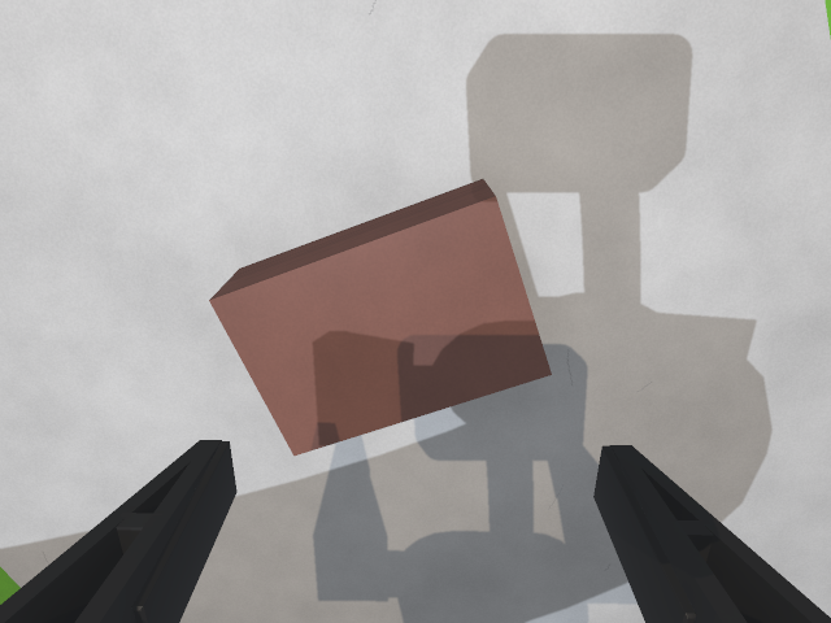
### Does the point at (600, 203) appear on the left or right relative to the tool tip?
right

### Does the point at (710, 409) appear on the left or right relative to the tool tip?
right

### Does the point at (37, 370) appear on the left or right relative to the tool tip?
left

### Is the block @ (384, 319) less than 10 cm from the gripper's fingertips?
Yes.

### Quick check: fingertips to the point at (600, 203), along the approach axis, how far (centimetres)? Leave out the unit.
9.4

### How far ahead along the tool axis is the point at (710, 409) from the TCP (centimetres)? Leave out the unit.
9.4

